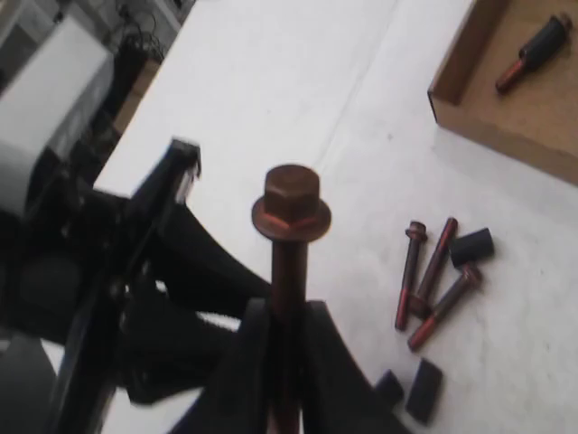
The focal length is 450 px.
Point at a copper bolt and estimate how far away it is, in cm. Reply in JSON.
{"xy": [420, 307], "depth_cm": 34.0}
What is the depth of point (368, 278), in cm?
37.3
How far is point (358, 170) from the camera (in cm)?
42.1
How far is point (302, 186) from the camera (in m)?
0.091
